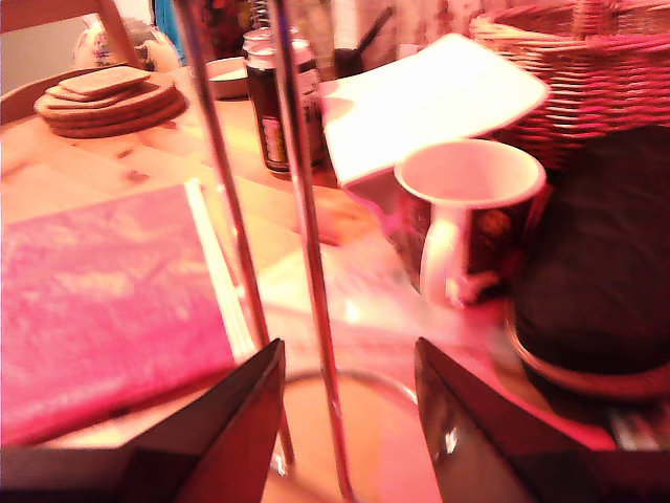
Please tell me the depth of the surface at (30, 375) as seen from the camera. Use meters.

0.268 m.

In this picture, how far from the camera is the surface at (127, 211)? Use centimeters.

42.1 cm.

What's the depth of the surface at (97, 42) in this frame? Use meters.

1.037 m.

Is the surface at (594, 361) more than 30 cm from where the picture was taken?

No.

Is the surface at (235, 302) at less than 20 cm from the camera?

No.

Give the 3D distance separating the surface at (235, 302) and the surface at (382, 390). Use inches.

4.6 in.

